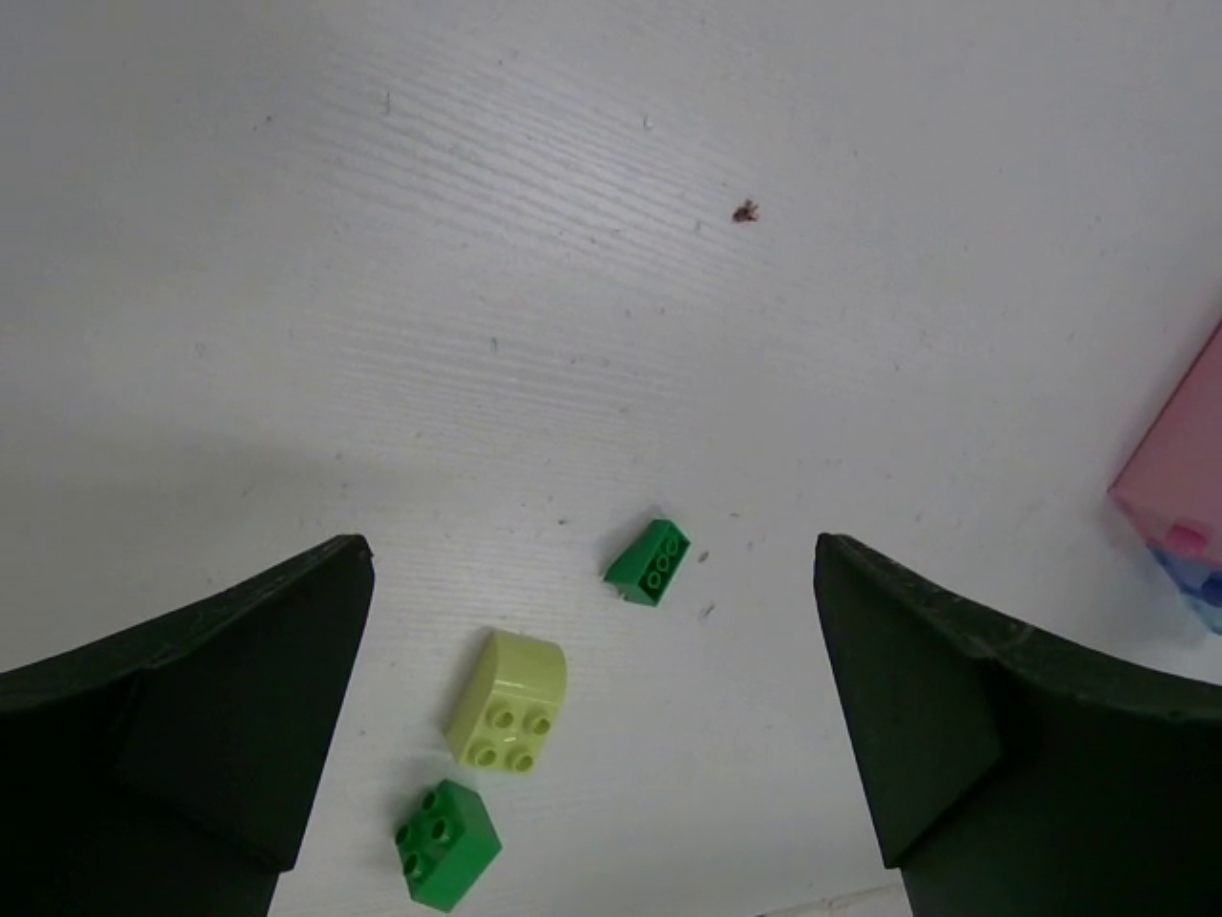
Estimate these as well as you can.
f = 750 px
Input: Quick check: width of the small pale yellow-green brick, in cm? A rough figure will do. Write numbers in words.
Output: Four centimetres
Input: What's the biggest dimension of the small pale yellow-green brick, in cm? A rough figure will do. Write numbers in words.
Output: Five centimetres
